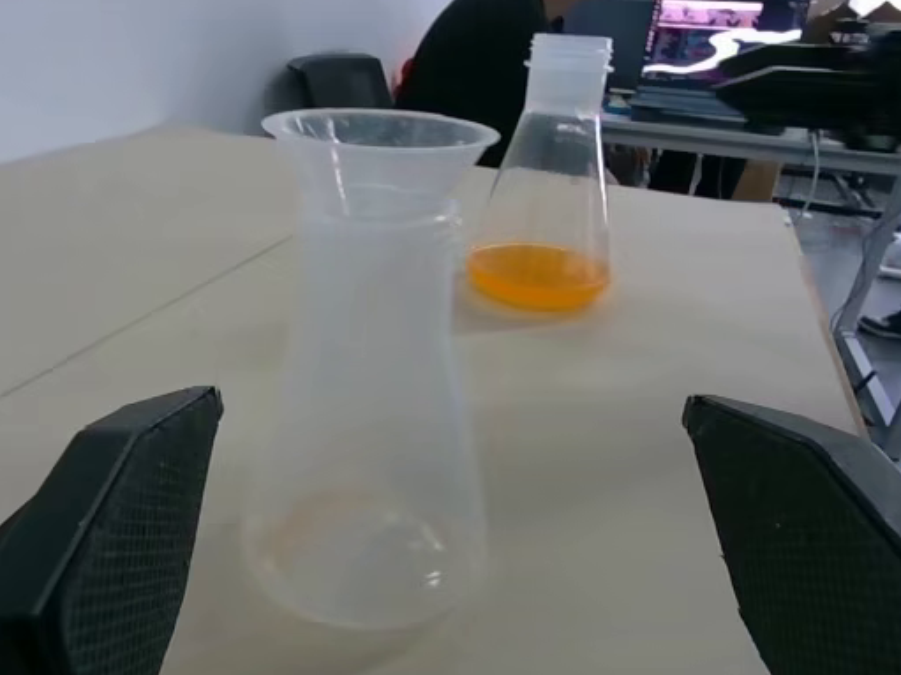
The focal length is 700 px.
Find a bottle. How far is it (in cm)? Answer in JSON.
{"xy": [540, 244], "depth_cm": 40.6}
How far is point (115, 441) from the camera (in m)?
0.07
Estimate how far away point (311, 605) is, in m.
0.22
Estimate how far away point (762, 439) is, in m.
0.08
